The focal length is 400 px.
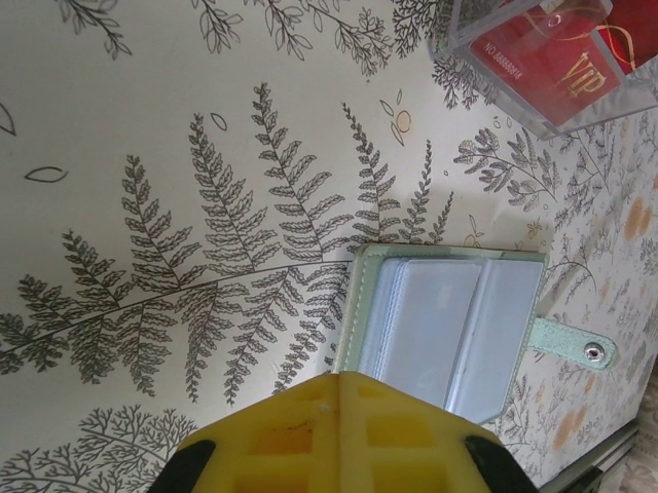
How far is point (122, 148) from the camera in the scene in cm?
8.7

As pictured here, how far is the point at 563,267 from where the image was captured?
0.270 metres

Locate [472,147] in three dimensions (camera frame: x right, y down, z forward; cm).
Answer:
(6.0, -4.3, 17.0)

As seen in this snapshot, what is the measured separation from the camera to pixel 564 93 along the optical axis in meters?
0.167

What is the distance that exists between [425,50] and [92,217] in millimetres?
117

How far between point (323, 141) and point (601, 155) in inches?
9.29

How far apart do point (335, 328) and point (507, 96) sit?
0.120m

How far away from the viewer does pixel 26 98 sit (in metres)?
0.075

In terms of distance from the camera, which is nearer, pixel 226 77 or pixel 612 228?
pixel 226 77

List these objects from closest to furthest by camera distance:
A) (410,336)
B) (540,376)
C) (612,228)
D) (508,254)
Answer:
(410,336) < (508,254) < (540,376) < (612,228)

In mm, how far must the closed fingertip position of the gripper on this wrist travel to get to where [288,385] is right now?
47

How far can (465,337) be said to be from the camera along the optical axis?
0.187 metres

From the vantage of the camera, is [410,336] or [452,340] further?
[452,340]

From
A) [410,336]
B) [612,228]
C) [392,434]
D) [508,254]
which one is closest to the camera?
[392,434]

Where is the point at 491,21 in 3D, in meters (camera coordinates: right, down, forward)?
(0.051, -0.072, 0.127)

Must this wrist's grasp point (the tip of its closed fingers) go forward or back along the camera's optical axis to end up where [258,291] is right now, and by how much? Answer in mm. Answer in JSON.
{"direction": "forward", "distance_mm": 25}

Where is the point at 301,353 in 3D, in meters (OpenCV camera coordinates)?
(-0.010, 0.036, 0.136)

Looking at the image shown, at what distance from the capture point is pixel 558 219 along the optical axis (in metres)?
0.246

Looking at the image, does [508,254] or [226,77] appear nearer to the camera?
[226,77]

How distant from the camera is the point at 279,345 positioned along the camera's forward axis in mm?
129

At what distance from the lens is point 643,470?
63.5 cm

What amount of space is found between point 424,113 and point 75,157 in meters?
0.112

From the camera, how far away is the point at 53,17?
0.075 meters

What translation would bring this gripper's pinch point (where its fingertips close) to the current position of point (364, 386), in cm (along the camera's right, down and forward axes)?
(0.5, -0.5, -1.1)

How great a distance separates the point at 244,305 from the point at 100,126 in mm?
59

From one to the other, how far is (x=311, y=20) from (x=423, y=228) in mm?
87

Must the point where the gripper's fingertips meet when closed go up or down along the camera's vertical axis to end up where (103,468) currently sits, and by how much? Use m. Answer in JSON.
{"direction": "down", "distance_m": 0.023}
